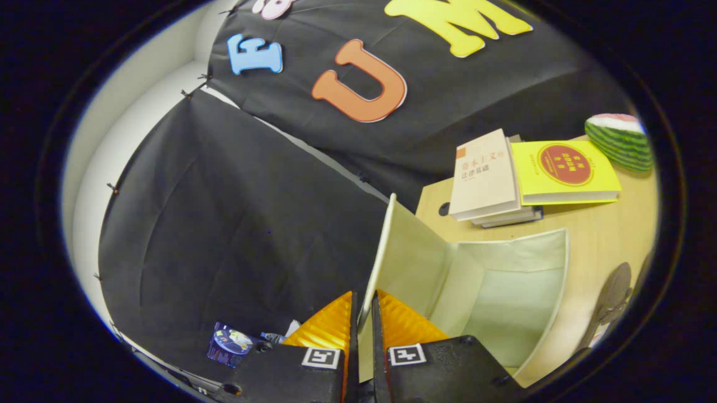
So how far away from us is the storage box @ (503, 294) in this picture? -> 28.2 cm
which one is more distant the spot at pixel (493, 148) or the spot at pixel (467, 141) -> The spot at pixel (467, 141)
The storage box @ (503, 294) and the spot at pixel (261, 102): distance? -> 116.5 cm
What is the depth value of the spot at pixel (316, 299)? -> 78.2 cm
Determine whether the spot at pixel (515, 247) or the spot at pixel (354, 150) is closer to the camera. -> The spot at pixel (515, 247)
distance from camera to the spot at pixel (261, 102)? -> 75.7 cm
